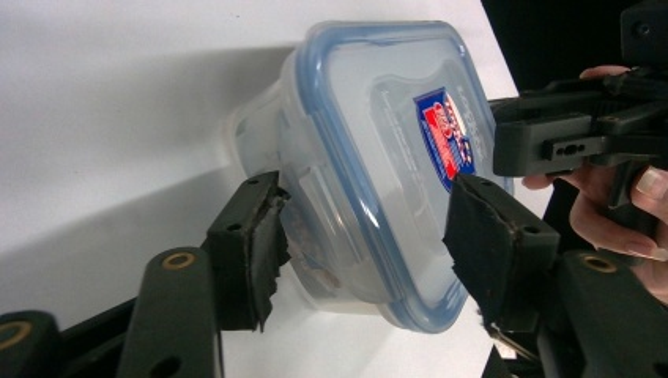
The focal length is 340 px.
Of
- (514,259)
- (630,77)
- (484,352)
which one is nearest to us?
(514,259)

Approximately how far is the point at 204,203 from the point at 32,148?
44 mm

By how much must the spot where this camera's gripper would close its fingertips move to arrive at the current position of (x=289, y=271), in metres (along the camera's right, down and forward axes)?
(-0.026, 0.022, 0.005)

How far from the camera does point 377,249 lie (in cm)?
7.5

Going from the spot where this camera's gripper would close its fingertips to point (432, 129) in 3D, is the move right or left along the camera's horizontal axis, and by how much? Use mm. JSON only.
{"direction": "right", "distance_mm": 20}

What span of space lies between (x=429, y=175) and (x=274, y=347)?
74mm

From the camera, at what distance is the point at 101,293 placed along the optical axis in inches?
3.27

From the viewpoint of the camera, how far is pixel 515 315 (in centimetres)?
6.5

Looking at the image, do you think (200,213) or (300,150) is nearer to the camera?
(300,150)

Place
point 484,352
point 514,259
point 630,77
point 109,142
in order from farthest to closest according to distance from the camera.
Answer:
point 484,352 > point 630,77 > point 109,142 > point 514,259

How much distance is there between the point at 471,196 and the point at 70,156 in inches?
3.97

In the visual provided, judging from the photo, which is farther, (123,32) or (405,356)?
(405,356)

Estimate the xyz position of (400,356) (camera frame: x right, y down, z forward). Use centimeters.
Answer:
(3.1, 7.6, 15.3)

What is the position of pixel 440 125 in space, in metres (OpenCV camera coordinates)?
(0.034, -0.020, 0.109)

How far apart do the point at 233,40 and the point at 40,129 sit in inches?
2.94

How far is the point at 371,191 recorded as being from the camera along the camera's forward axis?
0.08 meters

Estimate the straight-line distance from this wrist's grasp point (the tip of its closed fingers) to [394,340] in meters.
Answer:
0.07

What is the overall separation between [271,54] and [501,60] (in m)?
0.36

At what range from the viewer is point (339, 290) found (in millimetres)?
100

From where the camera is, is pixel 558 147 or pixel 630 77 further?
pixel 630 77

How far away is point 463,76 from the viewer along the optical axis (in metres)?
0.14

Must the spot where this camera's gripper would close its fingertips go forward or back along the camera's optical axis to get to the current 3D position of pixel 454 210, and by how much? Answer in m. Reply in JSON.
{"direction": "back", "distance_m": 0.023}

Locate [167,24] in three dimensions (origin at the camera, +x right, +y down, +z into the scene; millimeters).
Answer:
(-56, -56, 115)

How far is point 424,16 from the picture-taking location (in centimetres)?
27.9

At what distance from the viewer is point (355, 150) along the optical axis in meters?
0.07

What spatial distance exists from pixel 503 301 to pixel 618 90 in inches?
7.17

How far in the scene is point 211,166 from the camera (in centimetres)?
11.3
